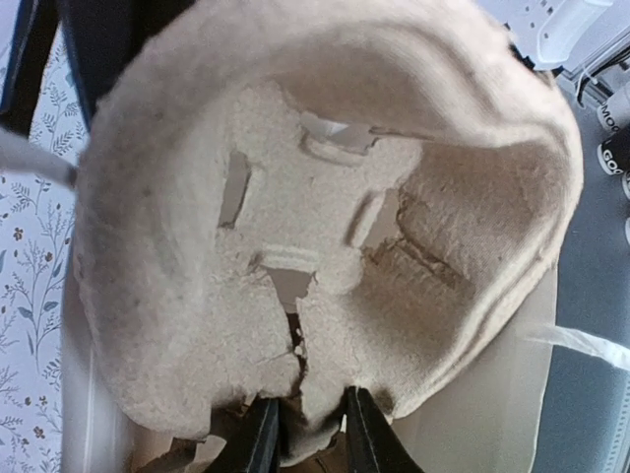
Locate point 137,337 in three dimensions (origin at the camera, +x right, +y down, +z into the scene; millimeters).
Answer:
(-39, 23, 65)

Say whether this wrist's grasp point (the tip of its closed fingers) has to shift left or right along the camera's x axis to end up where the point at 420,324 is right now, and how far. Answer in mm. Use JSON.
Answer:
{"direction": "right", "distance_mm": 35}

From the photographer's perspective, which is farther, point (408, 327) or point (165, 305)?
point (408, 327)

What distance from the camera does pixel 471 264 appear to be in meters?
0.096

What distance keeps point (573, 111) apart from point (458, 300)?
610 mm

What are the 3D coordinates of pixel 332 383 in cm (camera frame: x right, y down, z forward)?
(0.6, 4.4, 9.1)

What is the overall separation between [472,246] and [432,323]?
0.090ft

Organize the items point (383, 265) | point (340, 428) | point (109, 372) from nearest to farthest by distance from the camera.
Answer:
point (109, 372)
point (340, 428)
point (383, 265)

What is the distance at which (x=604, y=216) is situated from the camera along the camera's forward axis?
41.9 cm

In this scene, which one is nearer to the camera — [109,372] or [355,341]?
[109,372]

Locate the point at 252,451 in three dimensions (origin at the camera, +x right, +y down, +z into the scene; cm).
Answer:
(-1.3, 4.7, 6.0)

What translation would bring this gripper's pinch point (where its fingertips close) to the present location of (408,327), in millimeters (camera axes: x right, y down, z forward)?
(31, -21, 10)

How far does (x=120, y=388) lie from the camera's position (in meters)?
0.066

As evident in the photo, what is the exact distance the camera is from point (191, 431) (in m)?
0.074

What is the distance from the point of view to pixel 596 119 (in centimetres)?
46.9

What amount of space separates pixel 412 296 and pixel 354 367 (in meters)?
0.030

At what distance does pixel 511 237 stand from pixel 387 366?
2.18 inches

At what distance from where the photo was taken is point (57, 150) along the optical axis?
32.0 centimetres

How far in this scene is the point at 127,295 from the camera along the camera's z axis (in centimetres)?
6.2

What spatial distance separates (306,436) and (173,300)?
5.2 centimetres

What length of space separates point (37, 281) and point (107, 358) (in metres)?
0.344

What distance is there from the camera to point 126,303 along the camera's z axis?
62 millimetres

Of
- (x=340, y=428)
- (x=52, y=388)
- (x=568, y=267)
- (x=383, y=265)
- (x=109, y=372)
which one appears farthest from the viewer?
(x=568, y=267)

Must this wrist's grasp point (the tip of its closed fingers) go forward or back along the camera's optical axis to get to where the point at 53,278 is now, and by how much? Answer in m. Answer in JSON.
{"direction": "forward", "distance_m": 0.198}

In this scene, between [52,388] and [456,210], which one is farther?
[52,388]

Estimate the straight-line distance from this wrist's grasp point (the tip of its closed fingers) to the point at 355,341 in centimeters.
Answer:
2.4

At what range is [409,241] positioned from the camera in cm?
10.9
